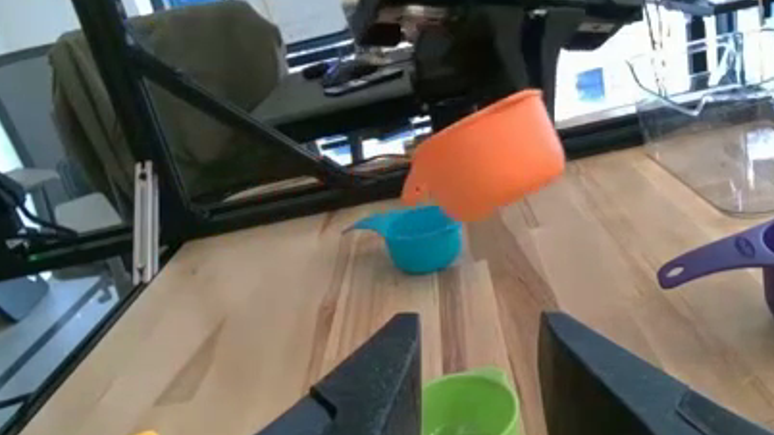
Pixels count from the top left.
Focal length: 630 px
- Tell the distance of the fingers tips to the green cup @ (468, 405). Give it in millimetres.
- ~251 mm
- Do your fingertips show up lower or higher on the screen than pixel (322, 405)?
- higher
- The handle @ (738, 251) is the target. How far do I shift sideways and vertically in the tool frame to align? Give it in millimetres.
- right 172 mm and down 86 mm
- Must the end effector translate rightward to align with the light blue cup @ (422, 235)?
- no
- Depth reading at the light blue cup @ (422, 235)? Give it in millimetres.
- ~535 mm
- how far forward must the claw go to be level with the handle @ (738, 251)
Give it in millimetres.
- ~246 mm
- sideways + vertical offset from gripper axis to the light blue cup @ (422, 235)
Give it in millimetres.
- left 16 mm and down 137 mm
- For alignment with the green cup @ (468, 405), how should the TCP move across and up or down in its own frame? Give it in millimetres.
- right 11 mm and down 157 mm
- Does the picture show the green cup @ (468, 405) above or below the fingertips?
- below
